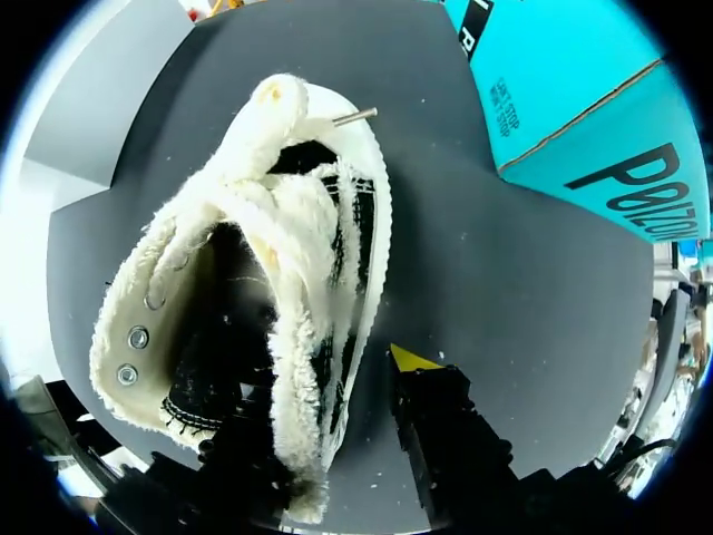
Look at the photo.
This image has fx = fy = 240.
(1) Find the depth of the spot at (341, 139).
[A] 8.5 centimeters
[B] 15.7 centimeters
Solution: A
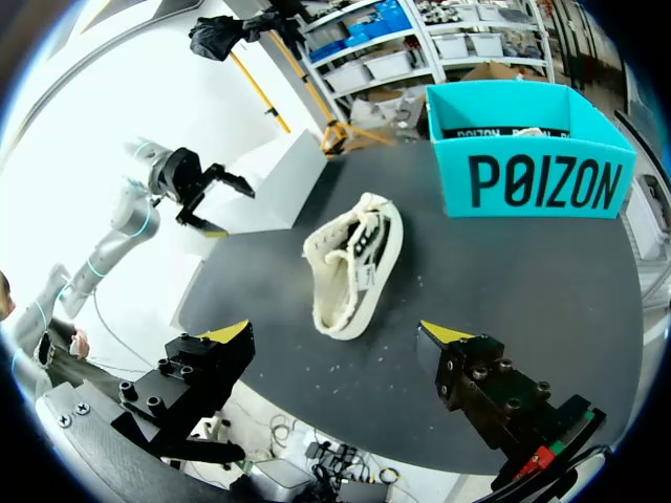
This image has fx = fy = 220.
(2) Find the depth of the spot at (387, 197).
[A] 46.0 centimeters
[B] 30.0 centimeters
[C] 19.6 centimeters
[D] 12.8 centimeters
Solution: A
